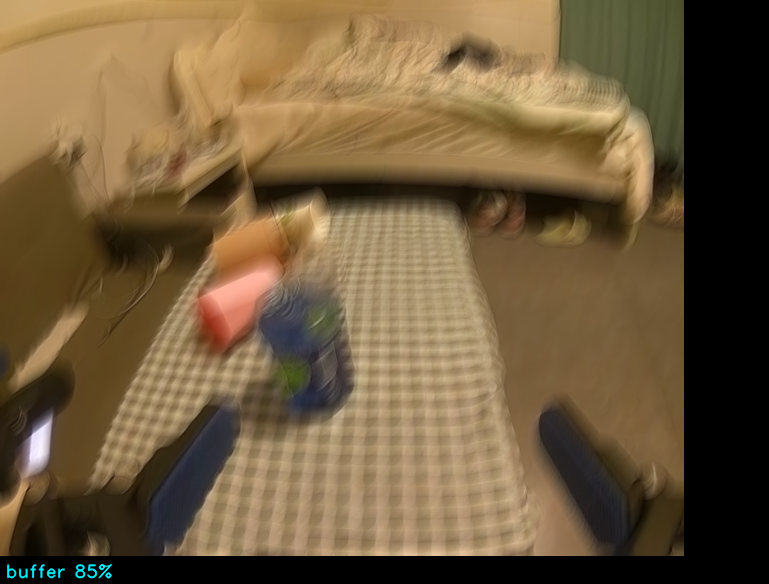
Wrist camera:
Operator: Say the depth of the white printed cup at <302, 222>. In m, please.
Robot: 0.497m
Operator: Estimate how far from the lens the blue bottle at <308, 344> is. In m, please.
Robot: 0.265m
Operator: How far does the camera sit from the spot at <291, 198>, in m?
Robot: 1.894m
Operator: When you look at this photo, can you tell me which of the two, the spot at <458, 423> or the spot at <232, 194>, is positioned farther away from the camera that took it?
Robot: the spot at <232, 194>
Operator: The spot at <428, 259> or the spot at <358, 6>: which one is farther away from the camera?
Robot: the spot at <358, 6>
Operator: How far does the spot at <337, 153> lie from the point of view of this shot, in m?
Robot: 1.461m
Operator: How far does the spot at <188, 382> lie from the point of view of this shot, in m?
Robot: 0.353m
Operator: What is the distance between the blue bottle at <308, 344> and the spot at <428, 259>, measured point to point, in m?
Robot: 0.270m
